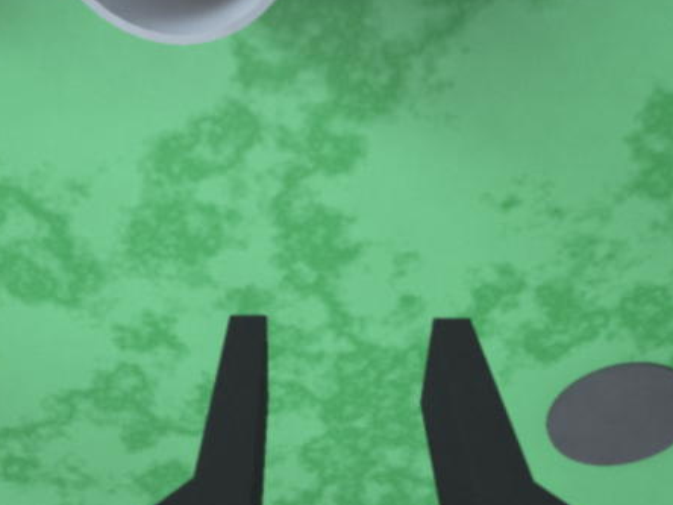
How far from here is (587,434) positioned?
17.77 inches

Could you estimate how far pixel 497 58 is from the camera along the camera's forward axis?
304 mm

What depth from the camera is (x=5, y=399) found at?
41.8 centimetres

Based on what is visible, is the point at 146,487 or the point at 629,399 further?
the point at 146,487

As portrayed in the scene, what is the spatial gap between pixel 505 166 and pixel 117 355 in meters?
0.245

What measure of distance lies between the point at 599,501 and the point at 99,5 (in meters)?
0.468

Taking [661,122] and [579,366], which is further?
[579,366]

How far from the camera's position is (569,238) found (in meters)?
0.364

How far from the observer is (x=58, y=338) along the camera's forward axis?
1.282 ft

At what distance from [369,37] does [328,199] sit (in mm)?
85

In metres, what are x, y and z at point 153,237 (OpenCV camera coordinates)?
(-0.096, -0.008, 0.352)

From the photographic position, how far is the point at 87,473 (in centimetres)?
46.3

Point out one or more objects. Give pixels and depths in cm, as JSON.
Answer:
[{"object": "coaster", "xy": [622, 413], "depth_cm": 44.0}]

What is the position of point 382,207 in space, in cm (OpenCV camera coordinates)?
(2.3, -2.3, 34.7)

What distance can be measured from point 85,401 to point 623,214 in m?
0.330

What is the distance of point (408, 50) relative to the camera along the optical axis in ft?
0.982

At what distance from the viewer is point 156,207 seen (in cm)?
34.1
